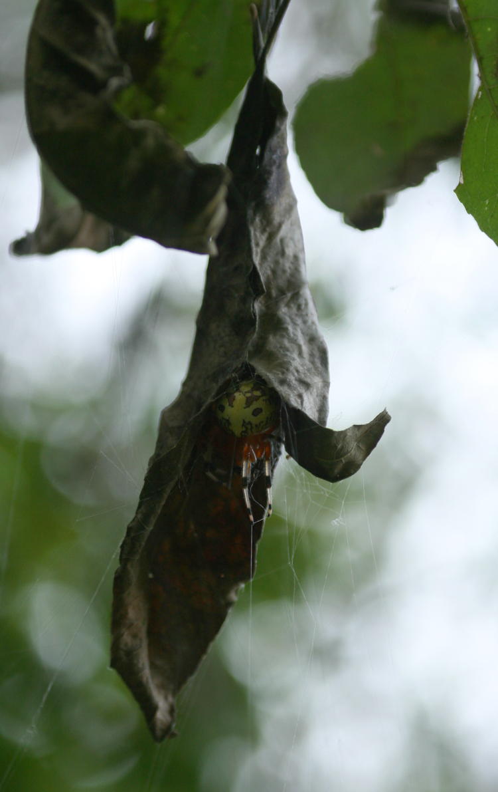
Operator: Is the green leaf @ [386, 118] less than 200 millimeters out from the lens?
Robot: No
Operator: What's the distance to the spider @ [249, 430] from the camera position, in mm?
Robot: Roughly 183 millimeters
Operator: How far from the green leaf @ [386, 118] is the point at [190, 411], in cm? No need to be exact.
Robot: Roughly 10 centimeters
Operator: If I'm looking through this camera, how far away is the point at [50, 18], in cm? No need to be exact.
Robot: Roughly 17 centimeters
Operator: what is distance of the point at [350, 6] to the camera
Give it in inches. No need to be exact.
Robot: Roughly 10 inches
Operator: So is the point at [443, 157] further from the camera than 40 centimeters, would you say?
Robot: No
